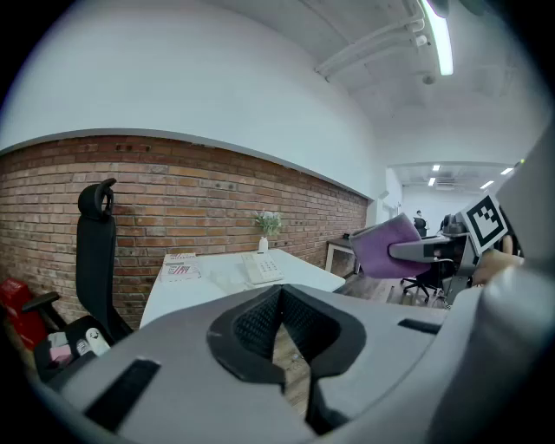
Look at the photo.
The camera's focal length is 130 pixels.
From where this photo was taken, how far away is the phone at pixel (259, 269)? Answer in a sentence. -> Its depth is about 58.2 cm.
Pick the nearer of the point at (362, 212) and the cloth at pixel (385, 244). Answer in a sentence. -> It looks like the cloth at pixel (385, 244) is nearer.
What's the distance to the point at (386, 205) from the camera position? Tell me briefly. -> Around 262.8 cm.
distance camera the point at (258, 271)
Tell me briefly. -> 56.5 cm, roughly.
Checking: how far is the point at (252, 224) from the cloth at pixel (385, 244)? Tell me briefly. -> About 83.4 cm.
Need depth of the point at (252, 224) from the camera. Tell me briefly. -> 93.6 cm or so.
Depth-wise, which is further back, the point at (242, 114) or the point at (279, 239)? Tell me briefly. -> Looks like the point at (279, 239).
